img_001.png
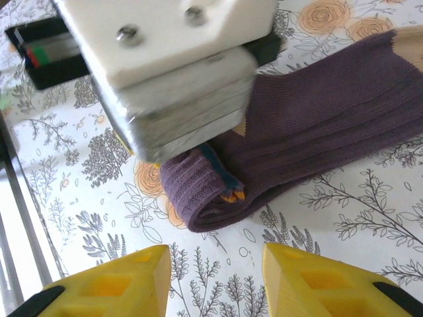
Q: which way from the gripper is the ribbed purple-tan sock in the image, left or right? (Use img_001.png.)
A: Right
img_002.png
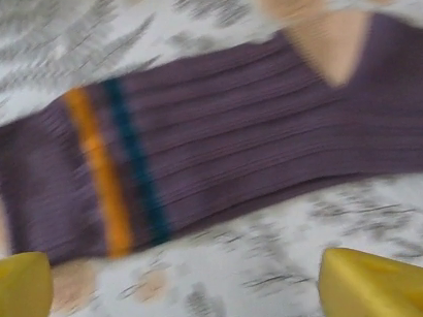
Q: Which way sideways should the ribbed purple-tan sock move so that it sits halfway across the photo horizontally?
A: Right
